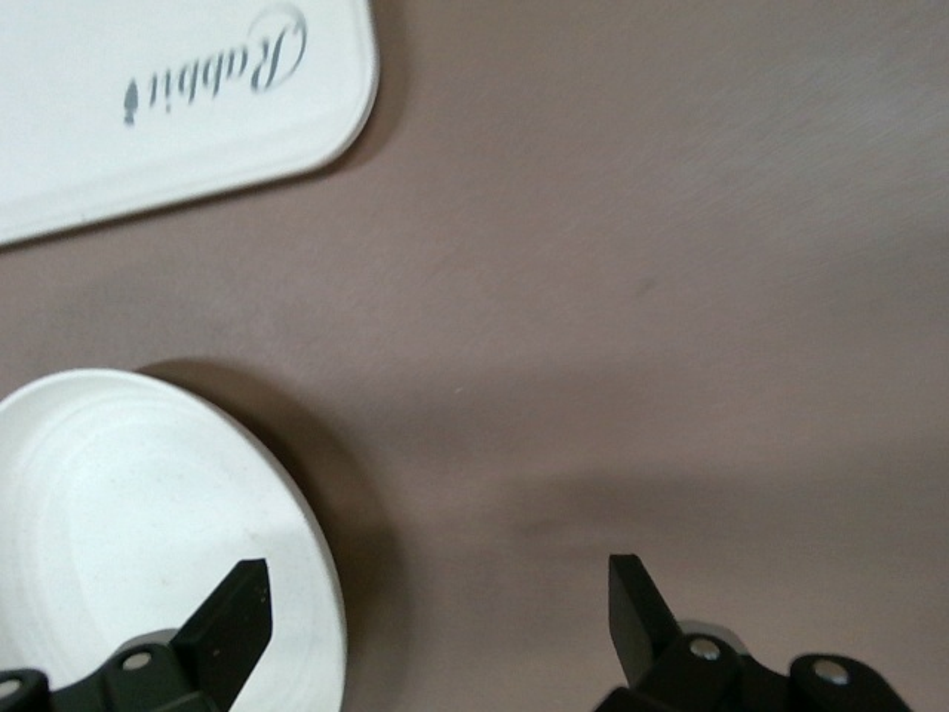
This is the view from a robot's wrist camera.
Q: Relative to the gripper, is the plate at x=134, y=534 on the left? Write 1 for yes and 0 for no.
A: 1
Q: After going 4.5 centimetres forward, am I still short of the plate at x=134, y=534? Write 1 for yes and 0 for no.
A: 1
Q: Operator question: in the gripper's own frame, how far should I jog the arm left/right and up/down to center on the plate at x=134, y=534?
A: 13.3 centimetres left / 2.3 centimetres down.
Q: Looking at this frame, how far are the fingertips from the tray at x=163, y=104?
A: About 19.4 centimetres.
